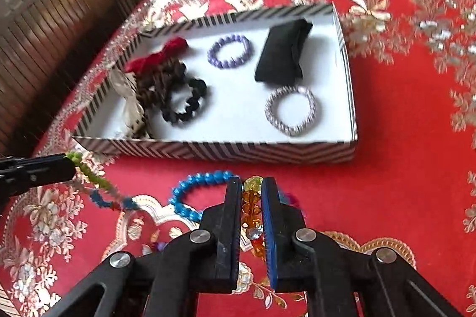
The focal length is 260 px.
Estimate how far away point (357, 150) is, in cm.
22.0
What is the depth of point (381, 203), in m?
0.184
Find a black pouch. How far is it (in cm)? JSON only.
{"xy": [279, 67], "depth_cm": 27.6}
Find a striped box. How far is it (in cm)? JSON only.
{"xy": [297, 152], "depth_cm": 20.8}
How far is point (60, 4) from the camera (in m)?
0.479
